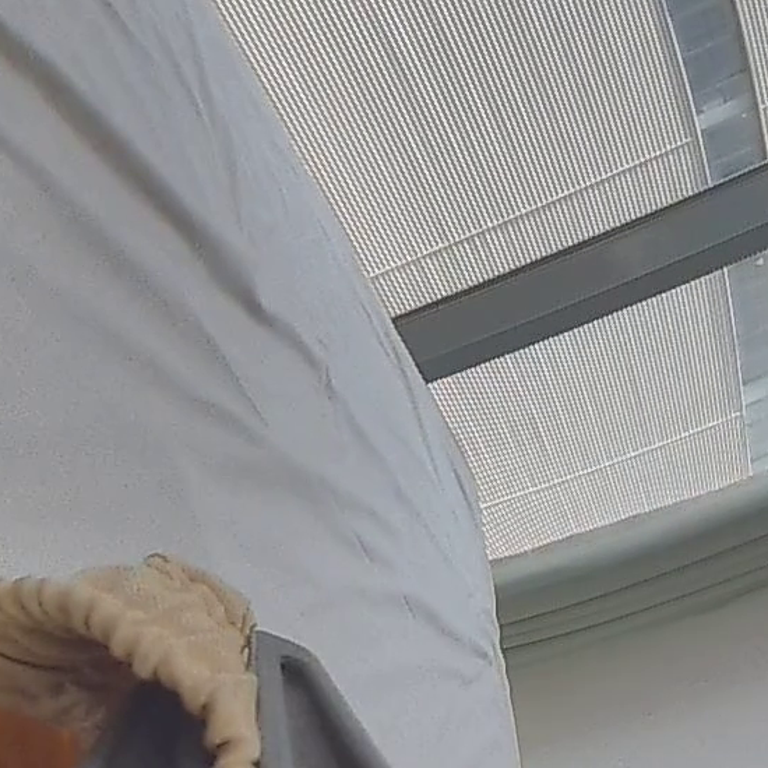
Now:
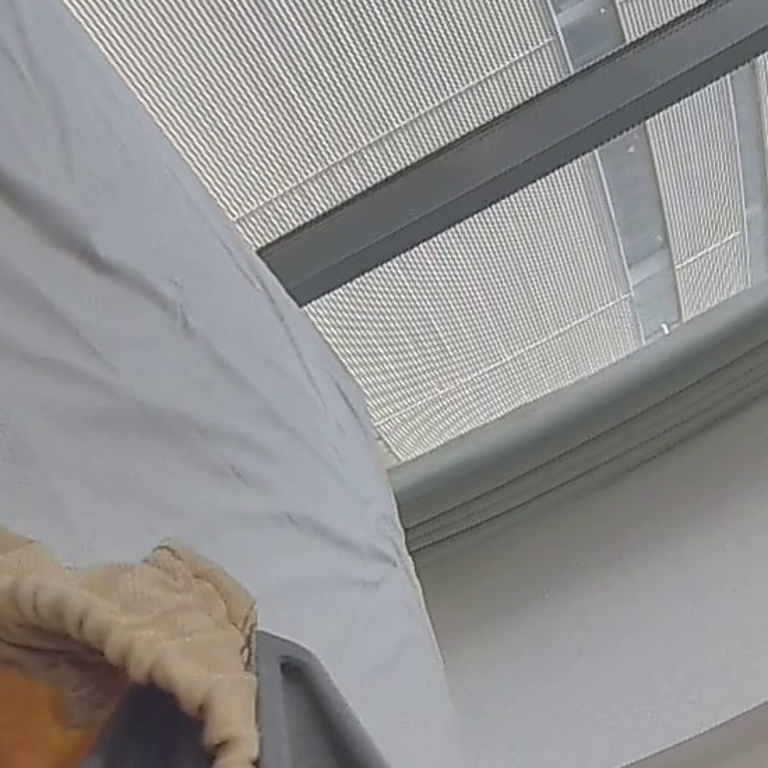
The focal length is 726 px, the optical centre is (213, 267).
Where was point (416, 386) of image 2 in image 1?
[513, 483]
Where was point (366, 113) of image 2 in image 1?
[504, 197]
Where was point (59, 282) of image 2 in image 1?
[217, 327]
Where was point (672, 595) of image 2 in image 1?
[753, 729]
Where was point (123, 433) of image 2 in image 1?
[266, 490]
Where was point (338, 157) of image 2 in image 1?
[471, 238]
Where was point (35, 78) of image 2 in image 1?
[200, 122]
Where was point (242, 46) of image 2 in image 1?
[388, 117]
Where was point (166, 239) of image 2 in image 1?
[307, 300]
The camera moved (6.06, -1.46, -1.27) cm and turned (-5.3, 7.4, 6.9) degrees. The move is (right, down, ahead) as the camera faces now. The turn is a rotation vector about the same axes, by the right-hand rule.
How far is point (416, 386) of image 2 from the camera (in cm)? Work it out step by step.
In image 1: (513, 483)
Lens distortion: too large to triangulate
Depth by eye ≈ 182.1 cm
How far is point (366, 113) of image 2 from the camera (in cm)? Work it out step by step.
In image 1: (504, 197)
Lens distortion: too large to triangulate
Depth by eye ≈ 146.1 cm
